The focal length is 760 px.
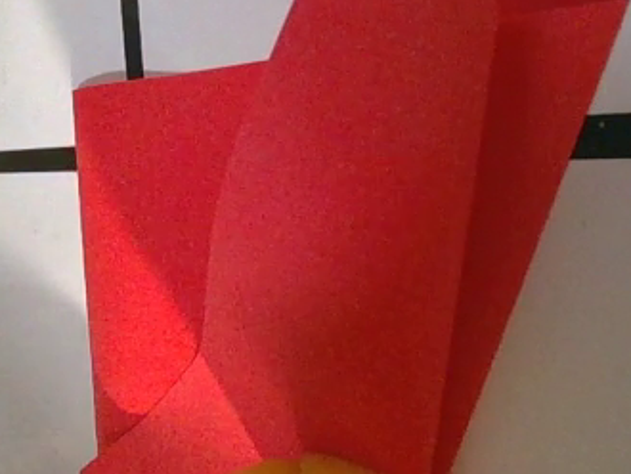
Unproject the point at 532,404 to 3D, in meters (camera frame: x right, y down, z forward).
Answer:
(0.021, 0.017, 0.076)

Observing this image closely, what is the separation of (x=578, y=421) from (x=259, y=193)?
0.04 meters

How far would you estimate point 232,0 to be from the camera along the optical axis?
9.4 cm

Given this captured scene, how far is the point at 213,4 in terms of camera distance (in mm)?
96

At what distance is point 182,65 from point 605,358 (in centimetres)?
6.4

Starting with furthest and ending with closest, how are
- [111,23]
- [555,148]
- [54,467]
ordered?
[54,467] → [111,23] → [555,148]

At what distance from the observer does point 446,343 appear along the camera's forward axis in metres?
0.08

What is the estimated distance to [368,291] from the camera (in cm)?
8.2

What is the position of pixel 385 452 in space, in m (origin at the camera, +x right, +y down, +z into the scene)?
(0.008, 0.024, 0.085)

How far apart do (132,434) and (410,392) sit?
0.05 metres

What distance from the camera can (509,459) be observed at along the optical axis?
0.08 meters

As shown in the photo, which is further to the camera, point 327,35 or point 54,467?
point 54,467

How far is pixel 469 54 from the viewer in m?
0.07

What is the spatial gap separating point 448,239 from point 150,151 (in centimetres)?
4.7

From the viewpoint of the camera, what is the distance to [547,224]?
0.238 ft

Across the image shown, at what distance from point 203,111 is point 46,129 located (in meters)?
0.04

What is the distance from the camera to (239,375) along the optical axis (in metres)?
0.10

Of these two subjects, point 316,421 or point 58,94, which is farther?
point 58,94

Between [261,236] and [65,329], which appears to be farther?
[65,329]

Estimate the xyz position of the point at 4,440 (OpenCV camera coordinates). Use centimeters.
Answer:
(-6.1, 4.0, 14.7)

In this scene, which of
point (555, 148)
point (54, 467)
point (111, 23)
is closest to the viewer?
point (555, 148)

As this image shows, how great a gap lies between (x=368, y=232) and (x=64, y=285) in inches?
2.64

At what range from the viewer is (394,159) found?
0.08 meters
